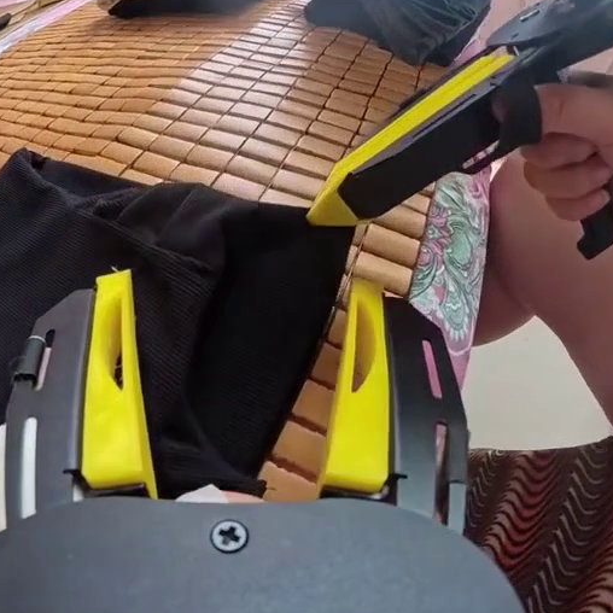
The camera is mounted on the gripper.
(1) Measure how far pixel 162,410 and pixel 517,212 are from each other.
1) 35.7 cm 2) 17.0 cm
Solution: 1
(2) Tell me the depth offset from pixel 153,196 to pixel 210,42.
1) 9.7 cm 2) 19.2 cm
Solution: 2
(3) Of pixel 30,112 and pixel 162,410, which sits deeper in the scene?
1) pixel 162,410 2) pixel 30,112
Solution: 2
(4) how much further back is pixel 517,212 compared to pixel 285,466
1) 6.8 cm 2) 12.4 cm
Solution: 2
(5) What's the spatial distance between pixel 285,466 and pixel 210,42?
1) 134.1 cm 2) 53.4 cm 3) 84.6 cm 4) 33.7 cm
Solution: 2
